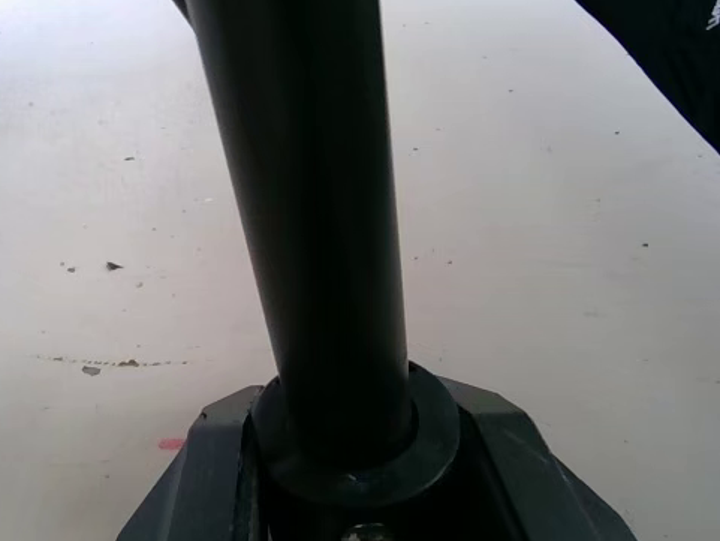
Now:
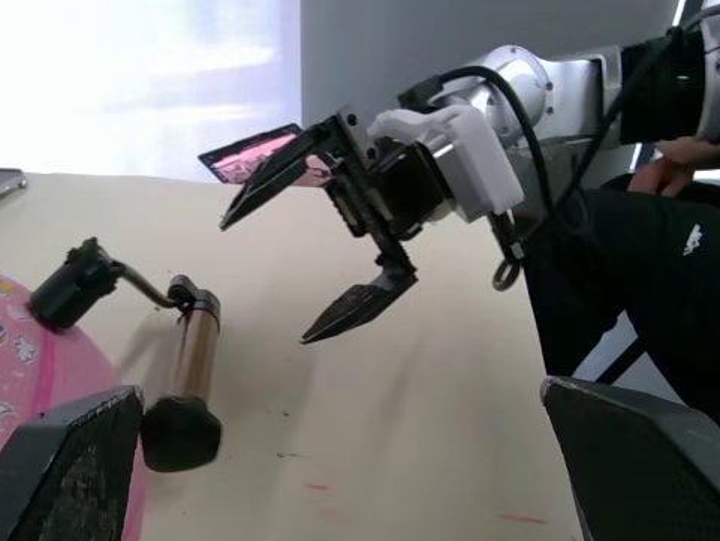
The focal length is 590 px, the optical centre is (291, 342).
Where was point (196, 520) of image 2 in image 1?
out of view
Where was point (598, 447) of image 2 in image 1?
on the gripper
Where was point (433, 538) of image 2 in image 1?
hidden
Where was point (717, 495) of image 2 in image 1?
on the gripper
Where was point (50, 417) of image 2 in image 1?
on the gripper
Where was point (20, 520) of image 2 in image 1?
on the gripper
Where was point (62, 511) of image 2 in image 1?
on the gripper
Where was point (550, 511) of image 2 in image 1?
out of view
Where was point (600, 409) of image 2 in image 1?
on the gripper
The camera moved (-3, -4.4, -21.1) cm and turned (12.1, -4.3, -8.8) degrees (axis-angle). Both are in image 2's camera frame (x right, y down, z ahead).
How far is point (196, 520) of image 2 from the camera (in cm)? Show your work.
Match in image 1: out of view, so can't triangulate
Estimated depth ≈ 29.6 cm
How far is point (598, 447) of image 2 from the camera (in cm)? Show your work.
Match in image 1: it moves with the camera, so can't triangulate
Estimated depth ≈ 8.7 cm
